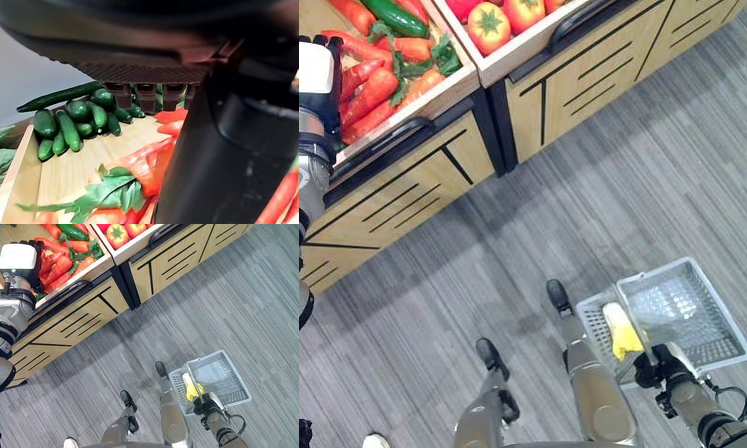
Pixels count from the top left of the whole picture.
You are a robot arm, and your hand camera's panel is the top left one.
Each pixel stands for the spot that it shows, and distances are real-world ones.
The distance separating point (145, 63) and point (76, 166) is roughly 30.2 cm.
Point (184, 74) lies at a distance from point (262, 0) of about 3.3 cm.
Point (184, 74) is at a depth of 6.9 cm.
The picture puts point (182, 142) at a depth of 6.1 cm.
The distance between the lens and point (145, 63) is 6.4 cm.
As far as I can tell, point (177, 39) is 4.9 cm from the camera.
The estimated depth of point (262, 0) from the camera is 4.0 cm.
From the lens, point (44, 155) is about 35.8 cm away.
